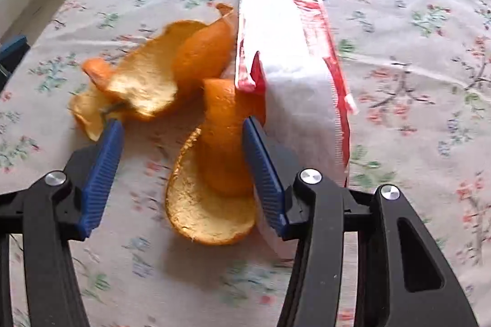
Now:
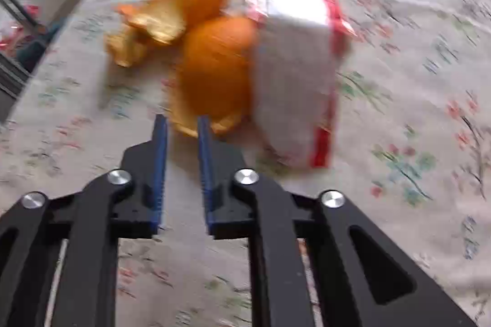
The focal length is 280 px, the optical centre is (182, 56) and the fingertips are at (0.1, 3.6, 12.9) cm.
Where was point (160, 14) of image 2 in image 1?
[141, 75]
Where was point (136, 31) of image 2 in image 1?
[112, 100]
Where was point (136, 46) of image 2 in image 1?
[111, 116]
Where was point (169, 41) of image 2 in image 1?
[154, 114]
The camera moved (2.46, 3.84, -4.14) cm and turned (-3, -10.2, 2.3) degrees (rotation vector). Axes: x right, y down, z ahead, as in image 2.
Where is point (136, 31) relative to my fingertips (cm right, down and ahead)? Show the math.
In image 1: (112, 100)
Lens distortion: small
Corrected for the turn = (112, 100) rotated by (3, 10.2, -2.3) degrees = (165, 86)
Parallax in y = 86 - 31 = 55 px
Pixels from centre = 86 - 56 = 30 px
Depth = (focal length * move down - pixels from centre * move ahead) / parallax = (280 * 3.84 - 30 * (-4.14)) / 55 = (1075.2 - (-124.2)) / 55 = 1199.4 / 55 = 21.8 cm
Right of the camera = (x - centre x) * depth / focal length = (136 - 182) * 21.8 / 280 = -3.6 cm
Down from the camera = (y - centre y) * depth / focal length = (31 - 56) * 21.8 / 280 = -1.9 cm
From the fingertips = (right, down, depth) - fingertips = (-3.6, -1.9, 21.8) - (0.1, 3.6, 12.9) = (-3.7, -5.5, 8.9) cm
If I closed now, would that point be between the fingertips? no
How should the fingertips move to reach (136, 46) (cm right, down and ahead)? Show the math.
In image 1: (111, 116)
Lens distortion: small
Corrected for the turn = (111, 116) rotated by (3, 10.2, -2.3) degrees = (165, 101)
Parallax in y = 101 - 46 = 55 px
Pixels from centre = 101 - 56 = 45 px
Depth = (focal length * move down - pixels from centre * move ahead) / parallax = (280 * 3.84 - 45 * (-4.14)) / 55 = (1075.2 - (-186.3)) / 55 = 1261.5 / 55 = 22.9 cm
Right of the camera = (x - centre x) * depth / focal length = (136 - 182) * 22.9 / 280 = -3.8 cm
Down from the camera = (y - centre y) * depth / focal length = (46 - 56) * 22.9 / 280 = -0.8 cm
From the fingertips = (right, down, depth) - fingertips = (-3.8, -0.8, 22.9) - (0.1, 3.6, 12.9) = (-3.9, -4.4, 10.0) cm
If I closed now, would that point be between the fingertips? no
